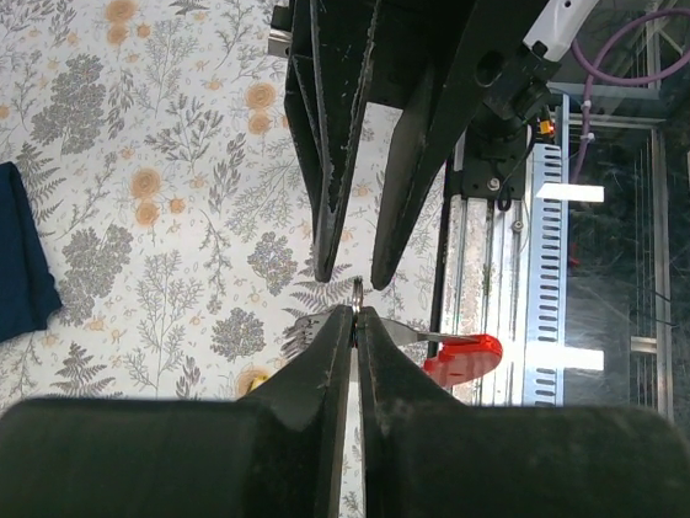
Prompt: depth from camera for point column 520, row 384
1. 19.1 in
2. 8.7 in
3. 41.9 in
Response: 1. 19.1 in

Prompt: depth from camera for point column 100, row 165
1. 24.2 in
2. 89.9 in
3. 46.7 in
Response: 1. 24.2 in

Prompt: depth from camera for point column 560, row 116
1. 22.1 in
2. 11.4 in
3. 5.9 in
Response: 1. 22.1 in

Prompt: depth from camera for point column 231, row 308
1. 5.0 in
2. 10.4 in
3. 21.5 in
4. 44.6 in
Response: 3. 21.5 in

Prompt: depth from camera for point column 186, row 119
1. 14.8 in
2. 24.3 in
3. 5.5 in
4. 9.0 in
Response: 2. 24.3 in

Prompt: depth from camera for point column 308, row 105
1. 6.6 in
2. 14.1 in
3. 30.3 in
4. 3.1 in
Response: 1. 6.6 in

